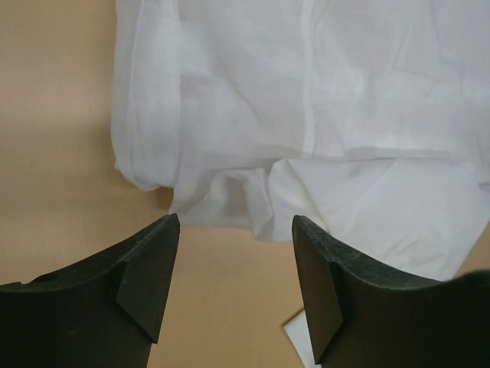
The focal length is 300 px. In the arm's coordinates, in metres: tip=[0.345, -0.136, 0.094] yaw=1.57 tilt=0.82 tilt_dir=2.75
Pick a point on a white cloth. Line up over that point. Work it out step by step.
White cloth: pixel (338, 113)
Going straight down, the gripper lands at: (209, 202)
Offset right in the picture ≈ 0.116 m
Offset up in the picture ≈ 0.062 m
Picture right, in the arm's axes = (cos(yaw), sin(yaw)) = (cos(1.57), sin(1.57)) = (0.001, 1.000)
Picture up, in the arm's axes = (-sin(yaw), cos(yaw)) = (-1.000, 0.001)
Move = offset right · picture right + offset up · picture up = 0.116 · (0.001, 1.000) + 0.062 · (-1.000, 0.001) = (-0.062, 0.116) m
Target = tip + move = (0.345, -0.136) + (-0.062, 0.116) = (0.283, -0.020) m
Distance to move = √((-0.062)² + 0.116²) = 0.132 m
Lined up to begin with (within 0.02 m)? 0.132 ≥ 0.02, so no
